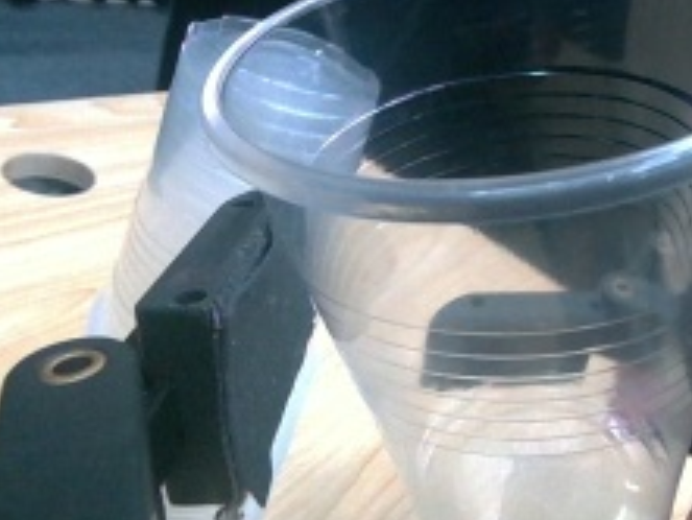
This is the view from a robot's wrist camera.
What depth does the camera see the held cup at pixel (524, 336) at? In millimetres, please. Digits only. 74
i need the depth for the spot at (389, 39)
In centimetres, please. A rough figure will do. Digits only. 13
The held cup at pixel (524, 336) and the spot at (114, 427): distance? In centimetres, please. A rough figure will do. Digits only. 4
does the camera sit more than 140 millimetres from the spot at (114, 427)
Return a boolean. False
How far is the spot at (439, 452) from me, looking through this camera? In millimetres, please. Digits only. 92
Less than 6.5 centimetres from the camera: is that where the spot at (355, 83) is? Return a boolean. False
